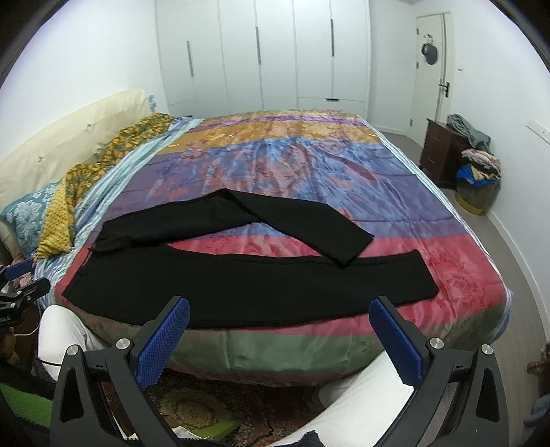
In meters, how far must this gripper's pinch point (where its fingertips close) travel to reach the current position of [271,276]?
0.279

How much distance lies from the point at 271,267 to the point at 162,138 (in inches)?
50.88

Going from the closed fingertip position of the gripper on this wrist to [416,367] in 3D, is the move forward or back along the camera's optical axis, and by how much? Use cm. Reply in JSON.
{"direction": "back", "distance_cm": 7.2}

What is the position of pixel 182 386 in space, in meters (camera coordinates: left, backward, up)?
(0.364, -0.605, -0.573)

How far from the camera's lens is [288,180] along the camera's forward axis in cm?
68.2

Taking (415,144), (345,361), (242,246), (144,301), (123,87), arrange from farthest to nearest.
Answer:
(415,144), (123,87), (242,246), (144,301), (345,361)

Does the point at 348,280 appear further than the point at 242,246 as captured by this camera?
No

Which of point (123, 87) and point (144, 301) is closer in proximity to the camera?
point (144, 301)

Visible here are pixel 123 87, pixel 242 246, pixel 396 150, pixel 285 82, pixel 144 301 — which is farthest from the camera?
pixel 285 82

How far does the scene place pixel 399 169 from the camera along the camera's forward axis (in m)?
0.711

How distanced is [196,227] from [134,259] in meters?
0.189

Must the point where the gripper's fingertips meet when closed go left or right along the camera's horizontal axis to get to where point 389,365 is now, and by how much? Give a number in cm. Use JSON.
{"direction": "right", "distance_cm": 16.1}

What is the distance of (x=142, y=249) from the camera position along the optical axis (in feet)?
1.575

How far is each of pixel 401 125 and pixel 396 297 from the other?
303.0 centimetres

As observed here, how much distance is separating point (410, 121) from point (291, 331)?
128.05 inches

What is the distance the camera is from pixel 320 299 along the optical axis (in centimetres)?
35.4

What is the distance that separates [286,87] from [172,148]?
1.573 metres

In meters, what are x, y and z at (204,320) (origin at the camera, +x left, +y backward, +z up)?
(0.126, -0.331, -0.144)

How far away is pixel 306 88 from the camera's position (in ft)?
6.297

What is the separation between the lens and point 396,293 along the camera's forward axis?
34.6 centimetres

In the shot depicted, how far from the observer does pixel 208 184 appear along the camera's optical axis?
2.324 feet

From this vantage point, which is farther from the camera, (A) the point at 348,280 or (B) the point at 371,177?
(B) the point at 371,177

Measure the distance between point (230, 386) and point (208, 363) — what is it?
0.444 metres

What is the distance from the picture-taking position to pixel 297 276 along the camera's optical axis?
0.404m

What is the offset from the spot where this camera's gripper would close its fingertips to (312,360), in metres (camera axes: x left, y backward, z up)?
(-0.057, -0.179, -0.171)

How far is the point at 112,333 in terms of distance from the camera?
0.339 meters

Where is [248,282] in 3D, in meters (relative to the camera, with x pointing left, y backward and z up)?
(0.055, -0.397, -0.087)
